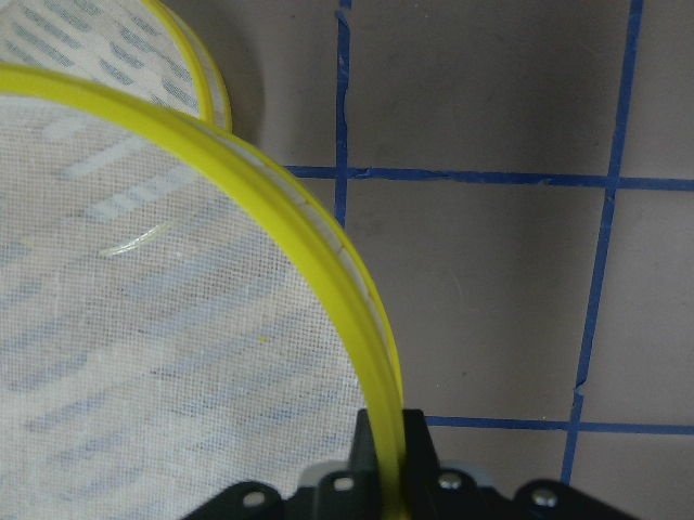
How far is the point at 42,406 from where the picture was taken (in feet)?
0.552

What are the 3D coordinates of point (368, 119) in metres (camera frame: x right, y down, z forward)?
(0.016, -0.121, 0.434)

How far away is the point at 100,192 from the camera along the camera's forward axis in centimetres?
15.4

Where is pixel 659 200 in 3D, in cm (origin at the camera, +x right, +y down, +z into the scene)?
(27.3, -5.2, 44.2)

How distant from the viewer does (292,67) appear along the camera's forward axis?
0.426m

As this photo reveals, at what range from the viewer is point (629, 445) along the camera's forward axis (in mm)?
497

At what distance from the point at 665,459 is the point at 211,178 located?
55.7 cm

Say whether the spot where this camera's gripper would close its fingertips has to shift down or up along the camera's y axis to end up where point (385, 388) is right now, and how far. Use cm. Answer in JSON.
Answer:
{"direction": "up", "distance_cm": 2.5}

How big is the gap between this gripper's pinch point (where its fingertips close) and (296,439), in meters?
0.029

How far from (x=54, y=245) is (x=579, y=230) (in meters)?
0.418

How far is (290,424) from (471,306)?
0.334m

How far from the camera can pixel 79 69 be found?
1.307 ft

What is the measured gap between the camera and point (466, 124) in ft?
1.420

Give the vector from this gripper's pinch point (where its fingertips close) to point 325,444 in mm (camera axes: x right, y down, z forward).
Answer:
(-19, 1, 0)

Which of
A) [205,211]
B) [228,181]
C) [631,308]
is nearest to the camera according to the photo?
[228,181]

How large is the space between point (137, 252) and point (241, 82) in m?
0.311

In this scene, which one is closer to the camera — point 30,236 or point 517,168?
point 30,236

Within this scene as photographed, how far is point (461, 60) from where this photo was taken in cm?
42.1

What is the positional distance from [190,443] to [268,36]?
1.165ft

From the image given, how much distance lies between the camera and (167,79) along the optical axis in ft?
1.320

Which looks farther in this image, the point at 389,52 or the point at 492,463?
the point at 492,463

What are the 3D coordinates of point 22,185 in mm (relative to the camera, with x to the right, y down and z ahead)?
(-100, -23, 154)

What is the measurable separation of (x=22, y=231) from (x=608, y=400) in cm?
50.4

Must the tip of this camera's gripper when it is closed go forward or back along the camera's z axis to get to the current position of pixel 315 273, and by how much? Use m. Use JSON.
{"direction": "back", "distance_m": 0.035}

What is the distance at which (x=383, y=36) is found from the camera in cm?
41.9

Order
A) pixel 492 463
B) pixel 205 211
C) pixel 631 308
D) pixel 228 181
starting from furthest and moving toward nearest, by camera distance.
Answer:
pixel 492 463
pixel 631 308
pixel 205 211
pixel 228 181

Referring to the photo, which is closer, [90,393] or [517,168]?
[90,393]
